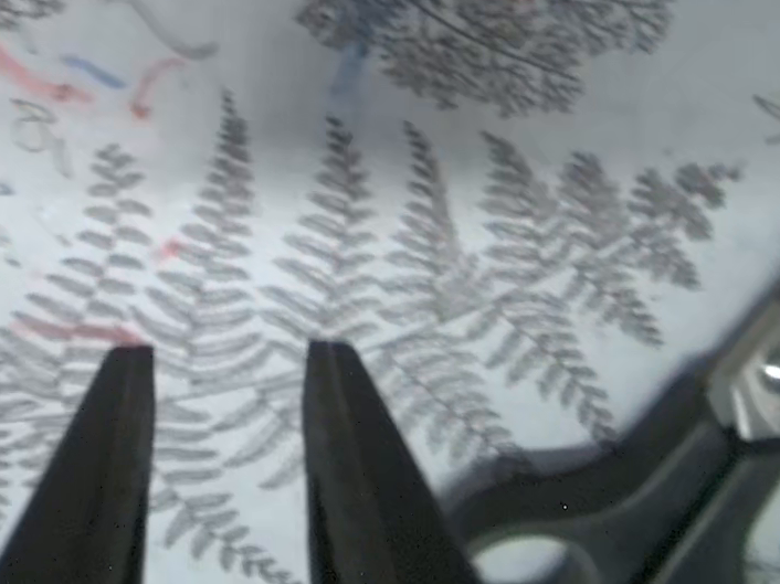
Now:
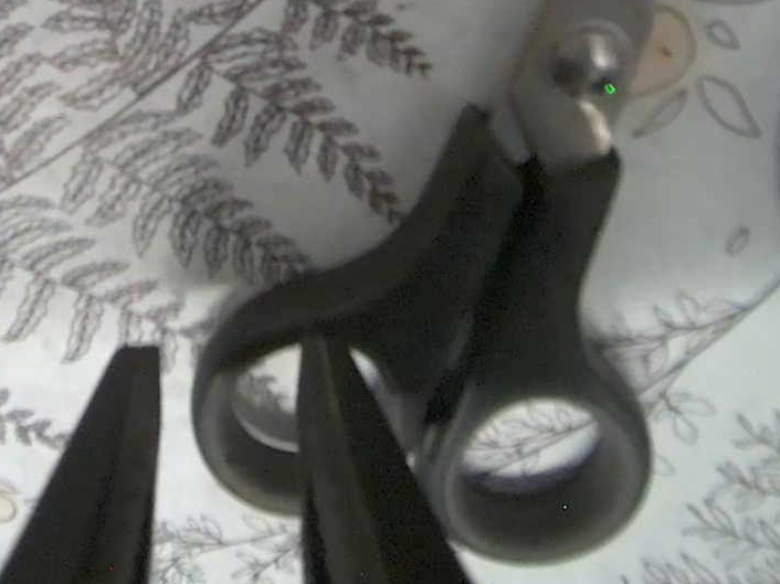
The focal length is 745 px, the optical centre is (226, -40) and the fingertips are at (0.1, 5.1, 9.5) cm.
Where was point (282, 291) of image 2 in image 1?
[507, 487]
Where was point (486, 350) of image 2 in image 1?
[668, 563]
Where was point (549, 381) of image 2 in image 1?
out of view
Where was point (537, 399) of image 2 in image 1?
out of view
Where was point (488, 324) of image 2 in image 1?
[675, 544]
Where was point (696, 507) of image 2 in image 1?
out of view
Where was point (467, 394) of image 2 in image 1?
out of view
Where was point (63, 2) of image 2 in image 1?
[405, 245]
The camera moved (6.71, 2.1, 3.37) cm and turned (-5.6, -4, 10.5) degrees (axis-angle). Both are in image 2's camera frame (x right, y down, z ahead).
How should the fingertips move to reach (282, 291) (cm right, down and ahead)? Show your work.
Same point in image 1: (507, 487)
Lens distortion: small
Without the rotation = (507, 487) rotated by (5.6, 4, -10.5) degrees = (633, 338)
Disparity in x = 633 − 282 = 351 px
Pixels from centre = 633 − 226 = 407 px
Depth = (focal length × move right − pixels from centre × move ahead) / disparity = (745 × 6.71 − 407 × 3.37) / 351 = (4998.95 − 1371.59) / 351 = 3627.36 / 351 = 10.3 cm
Right of the camera ≈ 0.8 cm
Down from the camera ≈ 4.3 cm
From the fingertips = (right, down, depth) − fingertips = (0.8, 4.3, 10.3) − (0.1, 5.1, 9.5) = (0.7, -0.8, 0.8) cm
Between the fingers? maybe
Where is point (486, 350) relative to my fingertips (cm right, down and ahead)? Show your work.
Same point in image 1: (668, 563)
Lens distortion: small
Without the rotation = (668, 563) rotated by (5.6, 4, -10.5) degrees = (805, 386)
Disparity in x = 805 − 486 = 319 px
Pixels from centre = 805 − 226 = 579 px
Depth = (focal length × move right − pixels from centre × move ahead) / disparity = (745 × 6.71 − 579 × 3.37) / 319 = (4998.95 − 1951.23) / 319 = 3047.72 / 319 = 9.6 cm
Right of the camera ≈ 3.3 cm
Down from the camera ≈ 4.7 cm
From the fingertips = (right, down, depth) − fingertips = (3.3, 4.7, 9.6) − (0.1, 5.1, 9.5) = (3.2, -0.4, 0.1) cm
Between the fingers? maybe
